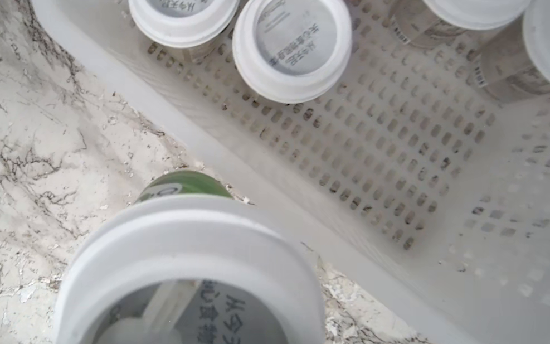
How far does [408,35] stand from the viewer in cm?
31.5

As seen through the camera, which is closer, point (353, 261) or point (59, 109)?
point (353, 261)

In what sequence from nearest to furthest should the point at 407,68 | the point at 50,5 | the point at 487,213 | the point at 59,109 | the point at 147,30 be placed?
the point at 50,5
the point at 147,30
the point at 59,109
the point at 487,213
the point at 407,68

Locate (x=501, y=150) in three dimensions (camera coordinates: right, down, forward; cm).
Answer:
(16.3, -1.5, 33.5)

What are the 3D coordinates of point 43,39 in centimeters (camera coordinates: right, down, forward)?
(-19.8, -10.7, 28.4)

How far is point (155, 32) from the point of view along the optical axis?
22.5cm

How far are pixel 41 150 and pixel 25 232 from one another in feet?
0.21

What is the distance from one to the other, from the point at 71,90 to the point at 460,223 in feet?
1.04

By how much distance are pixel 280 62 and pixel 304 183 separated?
106 mm

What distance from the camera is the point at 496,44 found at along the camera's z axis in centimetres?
30.8

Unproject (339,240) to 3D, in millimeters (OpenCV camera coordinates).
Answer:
(30, 33, 207)

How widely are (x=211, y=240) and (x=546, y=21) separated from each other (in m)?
0.26

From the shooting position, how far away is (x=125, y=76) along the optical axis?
7.60 inches

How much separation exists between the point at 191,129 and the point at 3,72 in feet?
0.69

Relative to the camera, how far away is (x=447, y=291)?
0.922 feet

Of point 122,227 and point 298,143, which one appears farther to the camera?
point 298,143

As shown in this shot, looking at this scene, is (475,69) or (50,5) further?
(475,69)

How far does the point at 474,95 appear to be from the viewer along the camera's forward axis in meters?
0.34

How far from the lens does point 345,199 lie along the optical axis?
32.0cm

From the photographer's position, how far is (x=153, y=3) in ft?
0.73

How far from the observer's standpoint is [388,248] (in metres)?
0.32

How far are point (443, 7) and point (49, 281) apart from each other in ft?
1.08

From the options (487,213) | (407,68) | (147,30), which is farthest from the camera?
(407,68)
